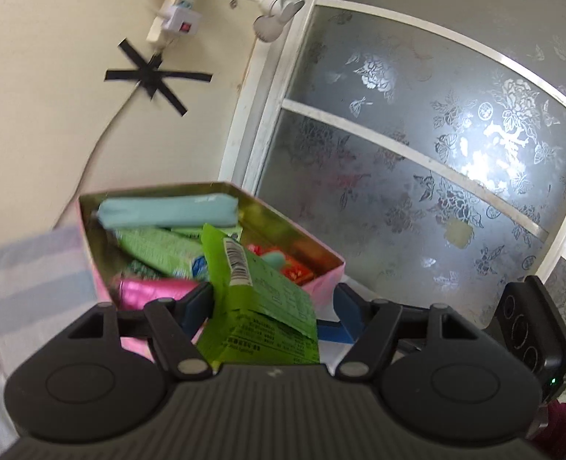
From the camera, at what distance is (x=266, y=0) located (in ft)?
1.016

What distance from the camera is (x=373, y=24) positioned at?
0.431 metres

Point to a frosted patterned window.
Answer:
(426, 154)

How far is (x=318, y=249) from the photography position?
40.2 cm

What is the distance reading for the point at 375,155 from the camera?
1.705 feet

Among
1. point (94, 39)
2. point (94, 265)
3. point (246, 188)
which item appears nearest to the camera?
point (94, 265)

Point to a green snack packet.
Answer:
(265, 292)

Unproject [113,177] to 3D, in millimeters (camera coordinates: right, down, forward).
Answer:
(-295, -90, 406)

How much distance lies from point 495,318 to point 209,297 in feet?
2.061

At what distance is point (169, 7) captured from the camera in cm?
26.6

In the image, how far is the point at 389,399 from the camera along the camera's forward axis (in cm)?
4.8

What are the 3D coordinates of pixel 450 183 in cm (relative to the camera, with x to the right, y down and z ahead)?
(32.5, -8.7, 45.6)

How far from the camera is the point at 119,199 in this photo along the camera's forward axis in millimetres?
335

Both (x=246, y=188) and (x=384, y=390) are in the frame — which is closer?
(x=384, y=390)

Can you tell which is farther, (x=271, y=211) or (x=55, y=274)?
(x=271, y=211)

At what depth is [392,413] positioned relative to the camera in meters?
0.045

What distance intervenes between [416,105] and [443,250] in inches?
11.61

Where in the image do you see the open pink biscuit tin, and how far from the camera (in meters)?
(326, 278), 0.333 meters

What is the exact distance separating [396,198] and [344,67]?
29.6 cm

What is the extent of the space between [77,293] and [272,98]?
55.1 cm
